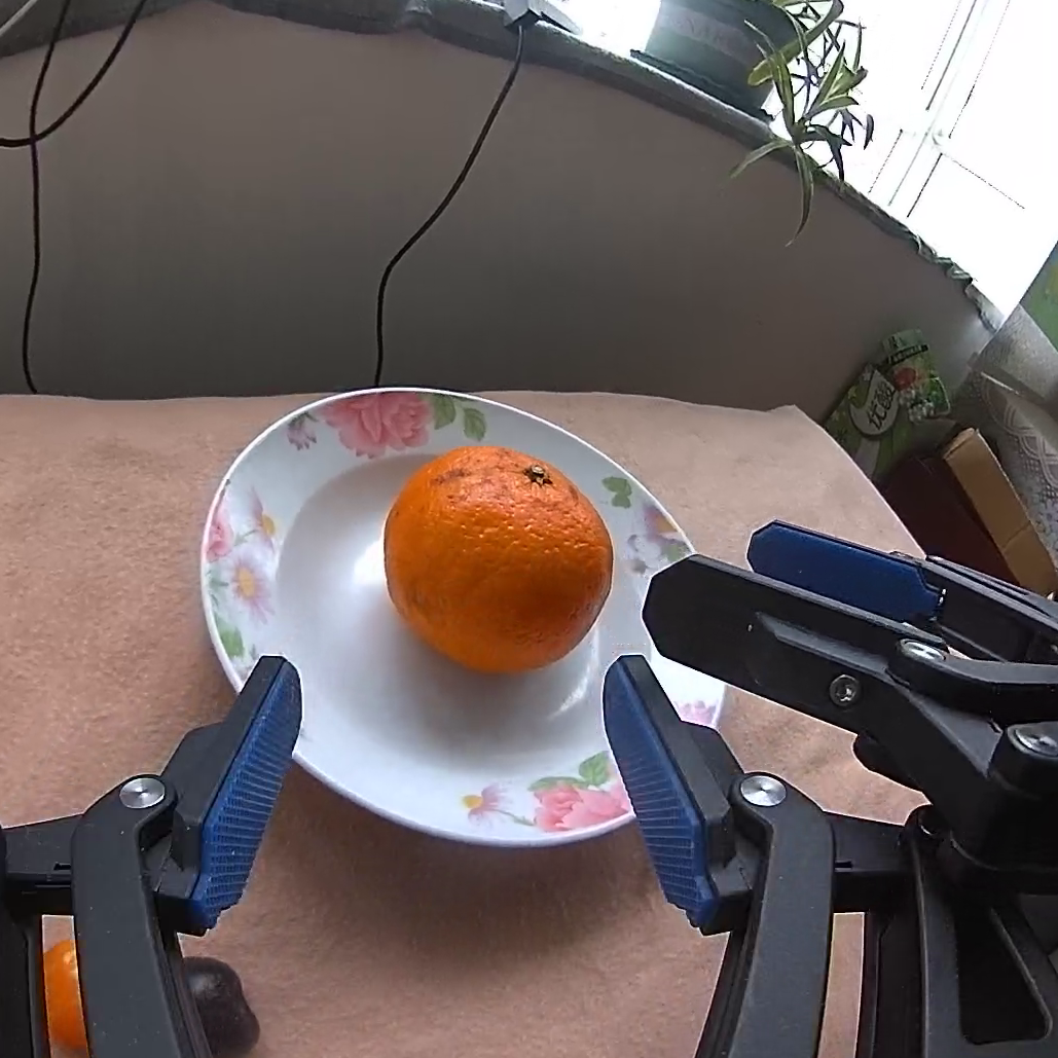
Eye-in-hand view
Q: To stop the green packet at (892, 393) from being pushed sideways into the large orange at (498, 555), which side of the green packet at (892, 393) should a stopper go on, left or right, as the camera sees it?
A: left
Q: After a 90-degree clockwise rotation of the image, is the green packet at (892, 393) positioned below or above the large orange at (498, 555)?
A: below
